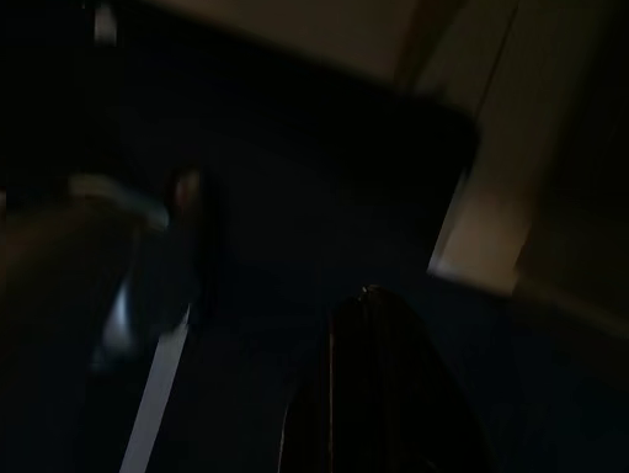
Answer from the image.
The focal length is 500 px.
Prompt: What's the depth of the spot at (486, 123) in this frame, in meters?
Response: ~0.670 meters

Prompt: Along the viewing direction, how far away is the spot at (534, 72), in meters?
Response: ~0.660 meters

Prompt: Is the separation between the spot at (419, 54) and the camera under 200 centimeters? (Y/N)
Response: Y

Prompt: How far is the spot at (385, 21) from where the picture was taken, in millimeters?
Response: ~649 millimeters

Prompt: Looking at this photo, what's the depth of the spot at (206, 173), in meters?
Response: ~0.680 meters

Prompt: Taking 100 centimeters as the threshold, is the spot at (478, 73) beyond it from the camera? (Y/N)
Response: N

